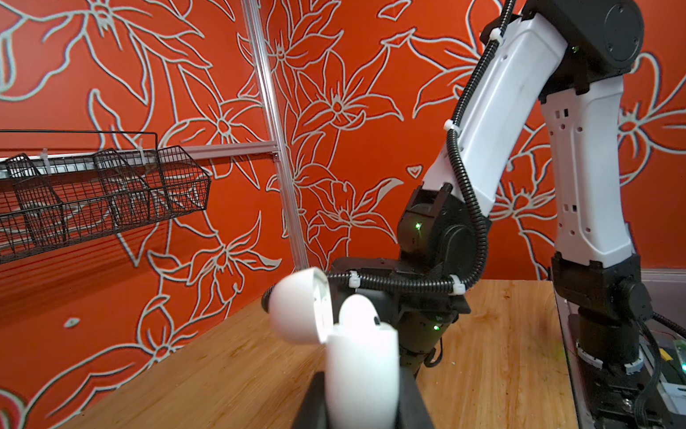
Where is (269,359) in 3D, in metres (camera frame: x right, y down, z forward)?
(-0.133, 0.249, 0.554)

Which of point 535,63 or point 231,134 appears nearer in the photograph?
point 535,63

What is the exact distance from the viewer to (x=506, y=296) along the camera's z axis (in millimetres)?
584

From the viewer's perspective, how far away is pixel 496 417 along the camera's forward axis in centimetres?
34.1

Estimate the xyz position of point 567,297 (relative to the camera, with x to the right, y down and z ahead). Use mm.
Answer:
(299, 103, 378)

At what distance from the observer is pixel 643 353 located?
0.365 meters

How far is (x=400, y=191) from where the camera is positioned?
0.821 m

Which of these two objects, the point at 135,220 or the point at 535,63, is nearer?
the point at 535,63

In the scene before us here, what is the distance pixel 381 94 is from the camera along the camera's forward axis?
2.585 feet

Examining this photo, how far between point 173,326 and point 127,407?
0.199m

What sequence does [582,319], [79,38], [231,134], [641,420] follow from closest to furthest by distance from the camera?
[641,420] < [582,319] < [79,38] < [231,134]

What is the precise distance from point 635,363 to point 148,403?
2.338 ft

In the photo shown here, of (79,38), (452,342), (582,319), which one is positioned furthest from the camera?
(79,38)

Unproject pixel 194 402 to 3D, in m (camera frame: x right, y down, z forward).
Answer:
(-0.235, 0.280, 0.486)

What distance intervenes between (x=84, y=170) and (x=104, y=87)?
164 mm

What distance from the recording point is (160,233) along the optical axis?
2.259 ft

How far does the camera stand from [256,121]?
36.62 inches

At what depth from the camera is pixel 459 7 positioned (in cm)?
65.2

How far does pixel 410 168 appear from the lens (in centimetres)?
79.1

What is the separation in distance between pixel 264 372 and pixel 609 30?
625 millimetres

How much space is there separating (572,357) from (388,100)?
0.637 meters

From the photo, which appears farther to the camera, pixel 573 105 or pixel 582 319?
pixel 582 319

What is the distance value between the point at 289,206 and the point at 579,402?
85.2 cm
